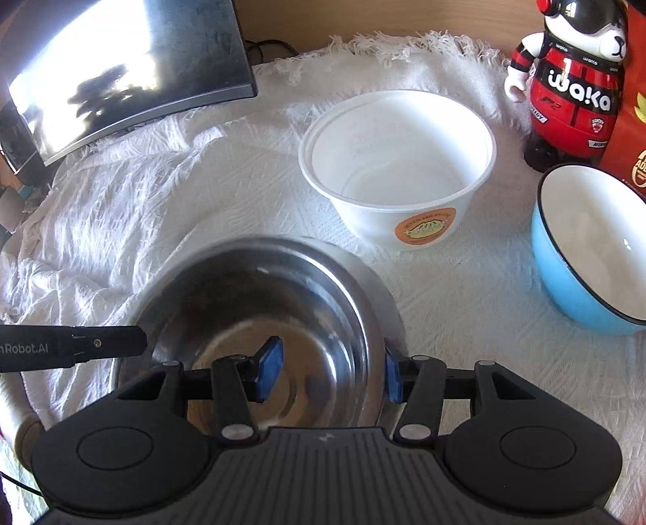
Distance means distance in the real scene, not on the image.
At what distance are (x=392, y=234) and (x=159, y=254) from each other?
22.0 centimetres

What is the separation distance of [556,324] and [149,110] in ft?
1.792

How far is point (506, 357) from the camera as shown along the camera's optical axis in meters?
0.181

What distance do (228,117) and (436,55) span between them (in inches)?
10.38

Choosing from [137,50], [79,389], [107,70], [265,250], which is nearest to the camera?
[265,250]

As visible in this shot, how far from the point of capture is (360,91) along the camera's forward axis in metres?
0.313

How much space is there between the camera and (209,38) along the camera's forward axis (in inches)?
9.43

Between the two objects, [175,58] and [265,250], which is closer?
[265,250]

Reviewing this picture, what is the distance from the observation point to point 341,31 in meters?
0.305

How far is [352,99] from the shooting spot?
24.1 centimetres

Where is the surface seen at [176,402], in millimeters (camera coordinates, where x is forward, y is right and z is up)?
(66, -39, -34)

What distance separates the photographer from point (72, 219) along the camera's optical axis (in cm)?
36.5

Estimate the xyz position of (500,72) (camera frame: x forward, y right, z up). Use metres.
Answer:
(0.251, 0.208, 0.235)

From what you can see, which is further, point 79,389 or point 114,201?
point 114,201

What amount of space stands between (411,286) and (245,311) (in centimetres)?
12.9

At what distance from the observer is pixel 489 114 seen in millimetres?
278

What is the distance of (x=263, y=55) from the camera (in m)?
0.366
